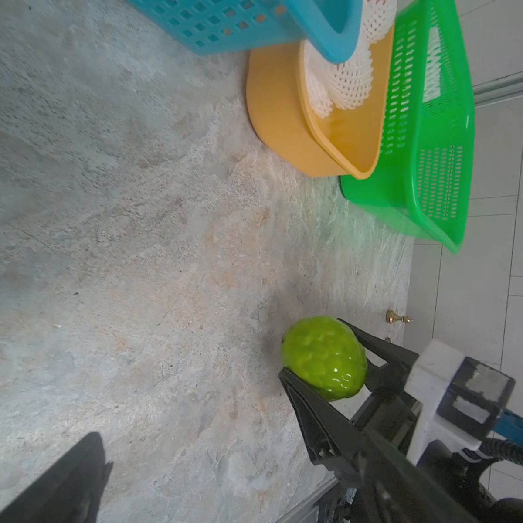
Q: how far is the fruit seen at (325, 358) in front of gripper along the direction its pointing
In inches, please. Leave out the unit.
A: 5.0
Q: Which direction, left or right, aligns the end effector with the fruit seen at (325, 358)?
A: right
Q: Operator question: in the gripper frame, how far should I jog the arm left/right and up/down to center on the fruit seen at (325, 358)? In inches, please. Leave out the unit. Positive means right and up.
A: (3.0, -3.2)
